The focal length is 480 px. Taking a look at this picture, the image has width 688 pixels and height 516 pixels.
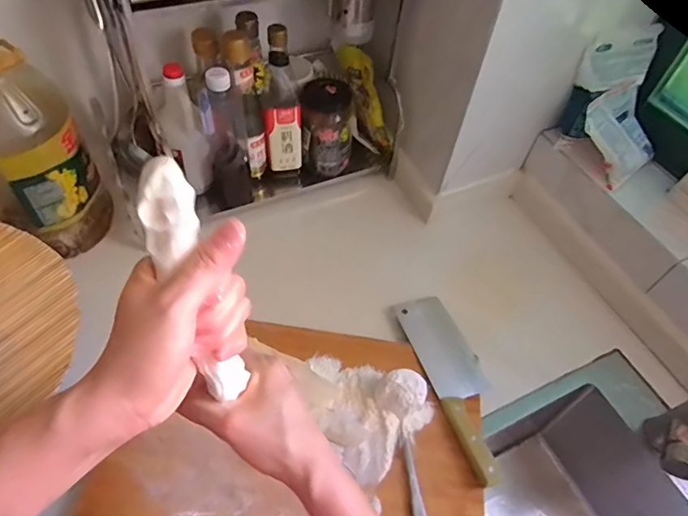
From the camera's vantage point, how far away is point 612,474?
76.1 cm

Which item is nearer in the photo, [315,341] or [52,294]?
[52,294]

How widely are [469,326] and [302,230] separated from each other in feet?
1.303

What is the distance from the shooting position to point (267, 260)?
1.052m

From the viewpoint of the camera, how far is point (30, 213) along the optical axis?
671 millimetres

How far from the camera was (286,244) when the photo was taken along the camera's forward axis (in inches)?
40.96

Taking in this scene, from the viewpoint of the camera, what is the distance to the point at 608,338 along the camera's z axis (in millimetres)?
754

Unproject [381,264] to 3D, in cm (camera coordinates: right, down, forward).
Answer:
(8.1, 1.5, 103.4)

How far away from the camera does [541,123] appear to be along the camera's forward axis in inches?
32.34

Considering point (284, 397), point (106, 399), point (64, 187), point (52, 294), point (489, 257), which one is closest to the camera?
point (106, 399)

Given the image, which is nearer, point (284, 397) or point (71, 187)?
point (284, 397)

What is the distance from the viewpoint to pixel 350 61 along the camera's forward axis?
32.57 inches

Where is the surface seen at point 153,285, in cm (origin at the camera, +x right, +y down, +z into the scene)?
(-11.2, 1.6, 28.2)

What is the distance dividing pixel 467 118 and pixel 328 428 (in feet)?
1.613

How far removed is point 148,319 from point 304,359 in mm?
418

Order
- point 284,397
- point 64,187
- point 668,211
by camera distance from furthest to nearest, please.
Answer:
point 668,211 > point 64,187 > point 284,397

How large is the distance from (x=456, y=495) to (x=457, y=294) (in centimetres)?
43.4

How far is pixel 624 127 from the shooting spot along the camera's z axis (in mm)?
785

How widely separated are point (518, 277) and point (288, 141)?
0.481 metres

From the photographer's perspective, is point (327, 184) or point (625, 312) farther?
point (327, 184)

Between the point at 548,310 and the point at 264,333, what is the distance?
1.603 feet

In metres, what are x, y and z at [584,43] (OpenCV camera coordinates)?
(0.352, -0.314, 0.703)

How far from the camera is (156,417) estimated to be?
0.967 feet
